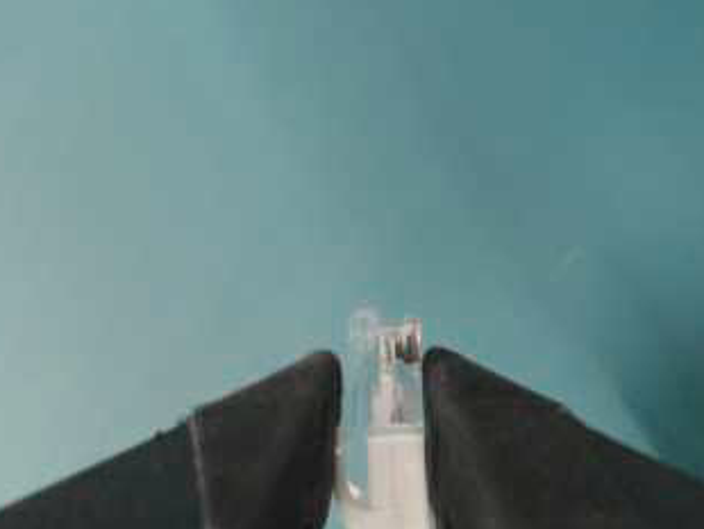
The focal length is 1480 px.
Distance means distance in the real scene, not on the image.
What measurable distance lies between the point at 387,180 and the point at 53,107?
5.5cm

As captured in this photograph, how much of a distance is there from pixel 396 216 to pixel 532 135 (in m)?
0.02

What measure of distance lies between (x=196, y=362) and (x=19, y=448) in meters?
0.03

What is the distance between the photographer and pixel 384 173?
0.22 m

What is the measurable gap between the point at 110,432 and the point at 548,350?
0.07 meters

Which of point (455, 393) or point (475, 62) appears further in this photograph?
point (475, 62)

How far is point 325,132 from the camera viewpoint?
221 mm

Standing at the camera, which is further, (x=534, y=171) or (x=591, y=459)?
(x=534, y=171)

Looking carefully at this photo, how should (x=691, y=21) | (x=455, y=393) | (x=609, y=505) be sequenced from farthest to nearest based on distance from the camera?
(x=691, y=21) > (x=455, y=393) > (x=609, y=505)

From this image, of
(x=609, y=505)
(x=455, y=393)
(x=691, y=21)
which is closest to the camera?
(x=609, y=505)

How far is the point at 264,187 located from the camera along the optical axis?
0.22 m

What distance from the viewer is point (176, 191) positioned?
0.23 m

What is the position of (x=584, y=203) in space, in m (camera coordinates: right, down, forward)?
(0.033, -0.009, 0.210)

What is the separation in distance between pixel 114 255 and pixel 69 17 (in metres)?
0.04

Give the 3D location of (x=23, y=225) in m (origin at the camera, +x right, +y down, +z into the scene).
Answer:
(-0.051, -0.006, 0.233)

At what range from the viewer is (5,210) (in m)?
0.23

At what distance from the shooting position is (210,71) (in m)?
0.23

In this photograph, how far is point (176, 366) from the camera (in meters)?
0.23

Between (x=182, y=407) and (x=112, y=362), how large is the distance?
0.044ft

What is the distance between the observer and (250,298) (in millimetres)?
223

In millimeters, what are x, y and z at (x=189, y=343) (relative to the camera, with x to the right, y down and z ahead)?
(-25, 12, 225)

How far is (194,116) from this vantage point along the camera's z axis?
22.7cm

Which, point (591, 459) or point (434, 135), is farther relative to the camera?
point (434, 135)
